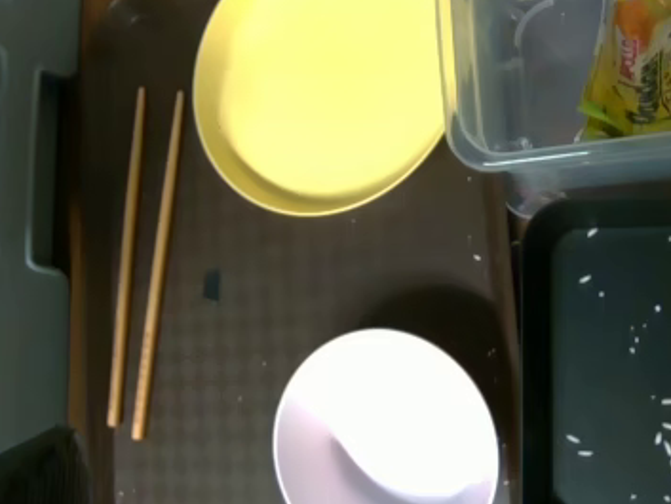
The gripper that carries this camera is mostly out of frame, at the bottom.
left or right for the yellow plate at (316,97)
left

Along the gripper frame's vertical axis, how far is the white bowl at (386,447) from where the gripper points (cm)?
down by 17.1 cm

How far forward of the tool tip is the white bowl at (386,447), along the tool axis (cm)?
20.0 cm

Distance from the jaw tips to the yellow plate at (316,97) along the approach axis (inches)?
12.7 in

